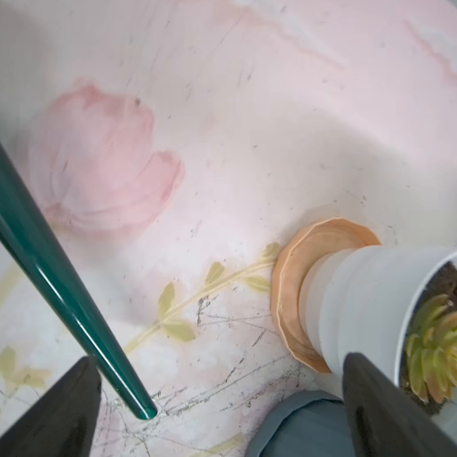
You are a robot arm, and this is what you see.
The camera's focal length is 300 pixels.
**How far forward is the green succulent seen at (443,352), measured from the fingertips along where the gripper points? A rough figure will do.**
6 cm

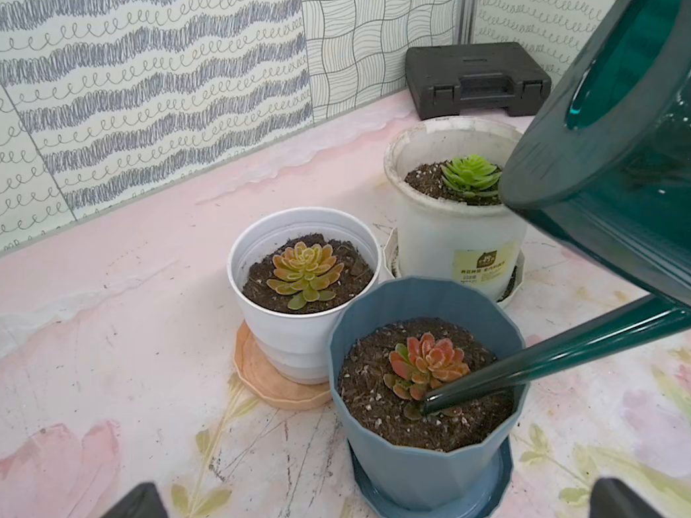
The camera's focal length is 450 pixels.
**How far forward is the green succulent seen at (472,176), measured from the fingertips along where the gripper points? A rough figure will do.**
37 cm

